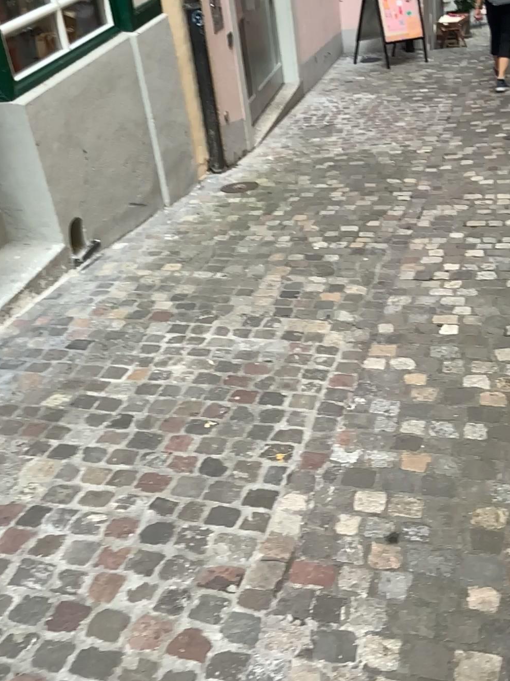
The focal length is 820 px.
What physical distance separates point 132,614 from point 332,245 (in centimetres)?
269

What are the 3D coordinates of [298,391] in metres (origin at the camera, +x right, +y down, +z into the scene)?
(0.15, 0.18, 2.95)

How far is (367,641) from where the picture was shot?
1899 millimetres

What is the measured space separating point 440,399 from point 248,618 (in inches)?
45.5

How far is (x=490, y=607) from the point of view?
1.96 metres

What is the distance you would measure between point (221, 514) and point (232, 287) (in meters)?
1.69

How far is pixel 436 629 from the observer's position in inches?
75.3

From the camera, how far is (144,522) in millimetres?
2341

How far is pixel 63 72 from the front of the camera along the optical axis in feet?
13.2

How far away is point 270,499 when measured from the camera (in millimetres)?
2409

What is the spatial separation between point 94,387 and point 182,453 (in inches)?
23.3

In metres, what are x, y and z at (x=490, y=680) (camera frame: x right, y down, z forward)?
(0.50, 0.72, 1.78)

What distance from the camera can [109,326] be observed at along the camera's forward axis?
11.7 ft

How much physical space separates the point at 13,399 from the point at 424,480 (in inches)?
60.2

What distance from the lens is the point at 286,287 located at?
3828mm

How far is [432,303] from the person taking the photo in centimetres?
355

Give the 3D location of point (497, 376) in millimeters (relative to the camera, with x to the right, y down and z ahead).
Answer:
(864, 126, 2921)

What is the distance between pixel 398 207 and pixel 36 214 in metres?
2.12
